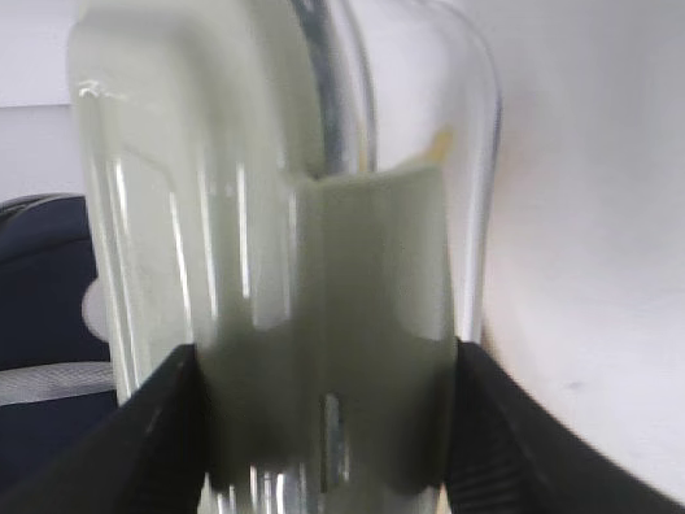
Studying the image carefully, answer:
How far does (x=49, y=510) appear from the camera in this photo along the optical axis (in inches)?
2.70

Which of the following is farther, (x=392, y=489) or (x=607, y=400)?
(x=607, y=400)

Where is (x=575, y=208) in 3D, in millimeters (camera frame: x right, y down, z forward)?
(72, -15, 198)

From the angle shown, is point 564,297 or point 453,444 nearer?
point 453,444

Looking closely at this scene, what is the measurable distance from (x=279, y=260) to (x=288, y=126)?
0.02 m

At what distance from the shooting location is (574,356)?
21.3 centimetres

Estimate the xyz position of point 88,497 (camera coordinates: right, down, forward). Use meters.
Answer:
(-0.028, 0.027, 0.071)

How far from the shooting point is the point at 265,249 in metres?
0.09

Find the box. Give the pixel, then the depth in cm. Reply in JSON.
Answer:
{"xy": [291, 262], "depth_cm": 9.1}

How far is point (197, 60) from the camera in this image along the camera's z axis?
9.8cm

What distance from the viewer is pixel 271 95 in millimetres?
88

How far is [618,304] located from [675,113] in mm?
58

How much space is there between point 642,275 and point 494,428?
0.382 feet

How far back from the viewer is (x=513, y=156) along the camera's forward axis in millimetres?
215

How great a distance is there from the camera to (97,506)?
0.228 ft

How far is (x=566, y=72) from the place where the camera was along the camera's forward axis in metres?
0.19

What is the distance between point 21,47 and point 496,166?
63.9 centimetres

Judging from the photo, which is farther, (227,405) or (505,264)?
(505,264)
